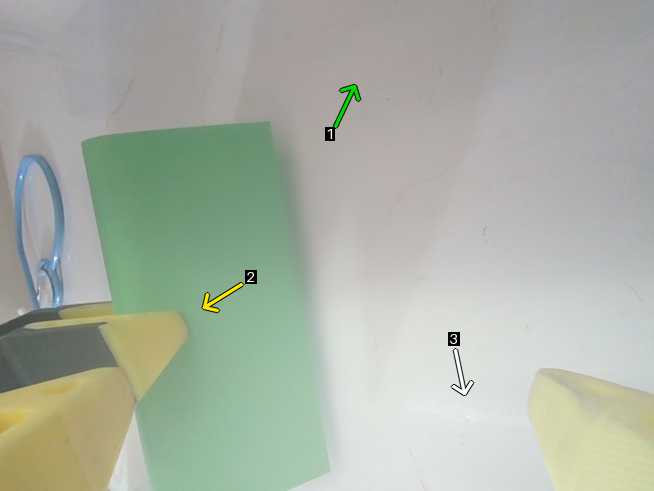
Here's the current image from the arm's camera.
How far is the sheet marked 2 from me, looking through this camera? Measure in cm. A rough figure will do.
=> around 20 cm
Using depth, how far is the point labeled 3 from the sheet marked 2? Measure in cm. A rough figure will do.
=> around 13 cm
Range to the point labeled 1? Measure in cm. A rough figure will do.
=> around 19 cm
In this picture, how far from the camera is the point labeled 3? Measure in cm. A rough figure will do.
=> around 18 cm
